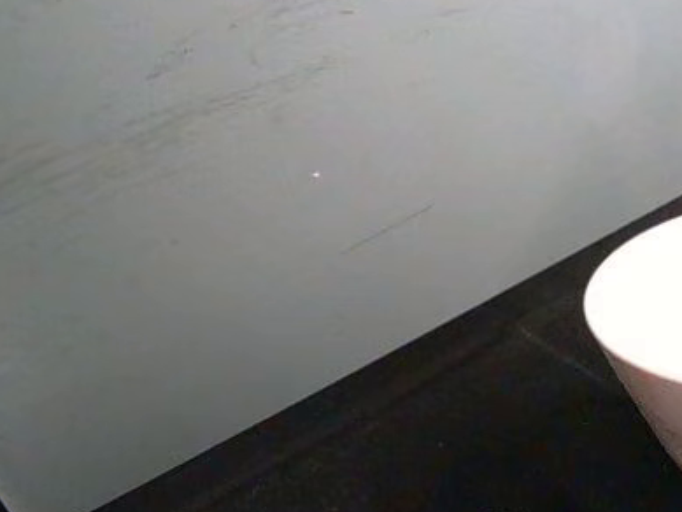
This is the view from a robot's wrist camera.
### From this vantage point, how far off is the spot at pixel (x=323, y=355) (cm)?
76.7 cm.

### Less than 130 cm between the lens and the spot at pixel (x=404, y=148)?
Yes.

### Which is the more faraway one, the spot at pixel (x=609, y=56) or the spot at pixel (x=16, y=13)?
The spot at pixel (x=609, y=56).

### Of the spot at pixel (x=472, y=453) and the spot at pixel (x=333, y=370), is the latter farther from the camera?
Yes.

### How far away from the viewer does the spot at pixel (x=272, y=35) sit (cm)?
65.6 cm.

